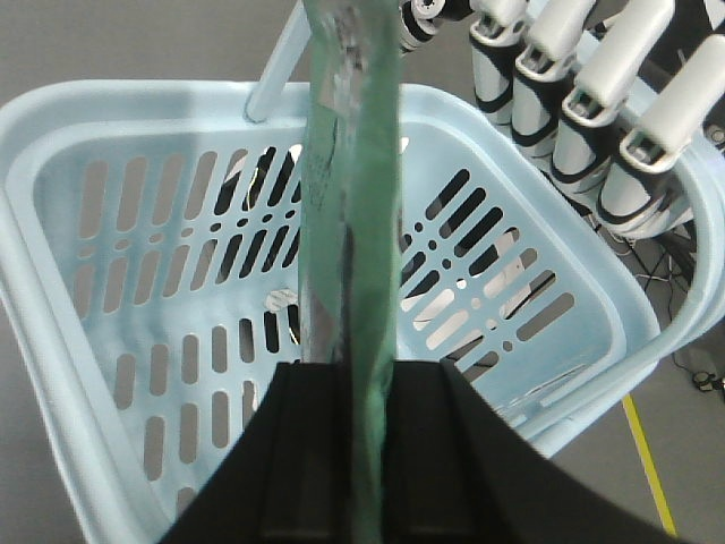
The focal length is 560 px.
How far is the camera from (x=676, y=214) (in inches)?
9.00

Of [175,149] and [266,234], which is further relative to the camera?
[266,234]

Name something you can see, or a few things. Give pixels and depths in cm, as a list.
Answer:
- basket (136, 102): 23.6 cm

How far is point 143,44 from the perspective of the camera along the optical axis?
1052mm

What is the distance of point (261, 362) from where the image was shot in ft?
1.293

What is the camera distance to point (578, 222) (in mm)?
329

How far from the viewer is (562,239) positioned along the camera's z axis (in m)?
0.335

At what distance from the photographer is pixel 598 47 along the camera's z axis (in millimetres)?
201

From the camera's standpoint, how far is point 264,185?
31.3 centimetres

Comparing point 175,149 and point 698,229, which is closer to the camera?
point 698,229

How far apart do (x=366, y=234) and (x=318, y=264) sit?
0.031m

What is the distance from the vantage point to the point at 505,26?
8.95 inches

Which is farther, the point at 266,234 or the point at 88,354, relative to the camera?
the point at 266,234

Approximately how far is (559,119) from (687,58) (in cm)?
4.7

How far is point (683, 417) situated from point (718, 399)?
0.994 ft

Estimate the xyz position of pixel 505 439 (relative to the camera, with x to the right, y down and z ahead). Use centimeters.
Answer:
(2.2, 2.7, 8.3)

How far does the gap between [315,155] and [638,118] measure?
12.1cm

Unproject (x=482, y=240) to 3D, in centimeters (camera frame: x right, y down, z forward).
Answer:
(8.1, -0.9, 37.4)
